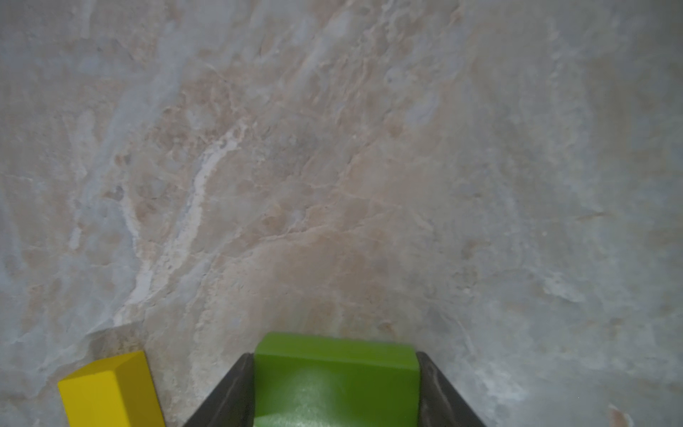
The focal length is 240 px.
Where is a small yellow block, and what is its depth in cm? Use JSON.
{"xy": [107, 393], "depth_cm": 10.1}
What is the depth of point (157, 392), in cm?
11.4
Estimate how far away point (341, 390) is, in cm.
8.2
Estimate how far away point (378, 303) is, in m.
0.10
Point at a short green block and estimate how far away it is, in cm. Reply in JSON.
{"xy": [326, 381], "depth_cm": 8.2}
